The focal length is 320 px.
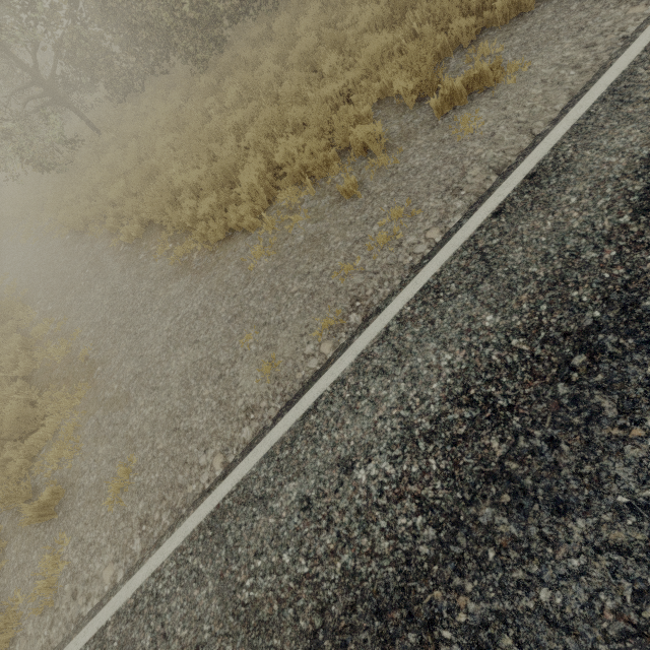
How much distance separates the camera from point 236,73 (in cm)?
903

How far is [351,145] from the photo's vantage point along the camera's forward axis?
5434 millimetres

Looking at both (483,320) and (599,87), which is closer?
(483,320)

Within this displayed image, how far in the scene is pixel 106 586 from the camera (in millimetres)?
4031

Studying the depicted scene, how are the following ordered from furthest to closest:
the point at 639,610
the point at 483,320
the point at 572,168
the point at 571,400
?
the point at 572,168 → the point at 483,320 → the point at 571,400 → the point at 639,610

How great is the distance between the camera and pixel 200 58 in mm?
10500

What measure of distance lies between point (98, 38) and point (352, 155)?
48.9 ft

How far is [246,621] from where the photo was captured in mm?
2938

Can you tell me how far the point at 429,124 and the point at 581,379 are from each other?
4429mm

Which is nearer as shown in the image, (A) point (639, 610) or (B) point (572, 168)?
(A) point (639, 610)

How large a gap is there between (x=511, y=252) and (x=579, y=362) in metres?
1.29

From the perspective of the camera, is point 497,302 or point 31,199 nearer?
point 497,302

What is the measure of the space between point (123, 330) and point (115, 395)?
179 cm

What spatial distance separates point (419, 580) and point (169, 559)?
282cm

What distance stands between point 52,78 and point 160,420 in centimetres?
1621

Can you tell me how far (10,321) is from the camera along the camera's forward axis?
32.3ft

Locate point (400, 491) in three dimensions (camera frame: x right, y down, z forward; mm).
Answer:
(657, 1442, 2822)

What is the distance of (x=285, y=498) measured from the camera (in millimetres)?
3303

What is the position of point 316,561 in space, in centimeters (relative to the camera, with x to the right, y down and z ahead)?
(-8, 210, 289)

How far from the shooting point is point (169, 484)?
4.32m

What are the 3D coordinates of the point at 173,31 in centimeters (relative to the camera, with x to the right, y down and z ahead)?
(-494, -953, 1057)

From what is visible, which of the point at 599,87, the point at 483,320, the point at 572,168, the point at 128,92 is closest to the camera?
the point at 483,320

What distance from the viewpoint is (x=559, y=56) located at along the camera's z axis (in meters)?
4.51
